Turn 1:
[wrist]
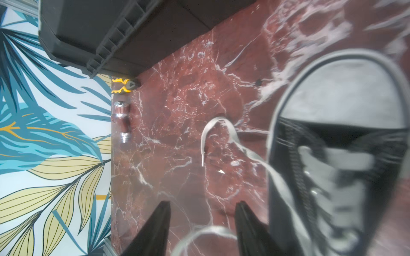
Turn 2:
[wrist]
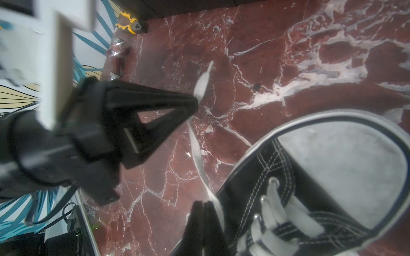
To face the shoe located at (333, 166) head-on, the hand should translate nine centimetres right and two centimetres up.
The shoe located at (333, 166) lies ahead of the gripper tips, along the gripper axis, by one centimetre.
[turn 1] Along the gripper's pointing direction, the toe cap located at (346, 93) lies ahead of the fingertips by four centimetres.
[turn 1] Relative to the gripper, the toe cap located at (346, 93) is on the right.
